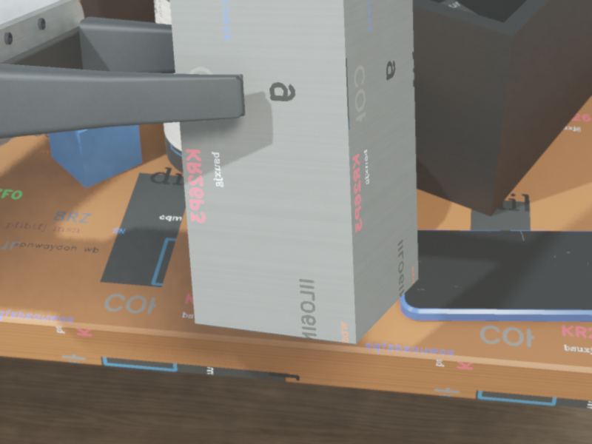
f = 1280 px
* **point-to-point distance the point at column 257, row 340–the point at column 567, row 274 (mm):** 170
* **real distance the point at column 416, row 132 to the point at column 463, row 188 (mm):** 42
* **the point at column 567, row 274 camera depth (mm):** 688
* **depth at the point at column 463, row 188 (mm):** 739
* **lens-to-point at column 89, row 5 distance (mm):** 832
* **the point at column 416, row 132 or the point at column 58, row 57 farther away:** point at column 416, row 132
* **the point at column 508, row 370 to the point at column 58, row 57 straight line (mm):** 277
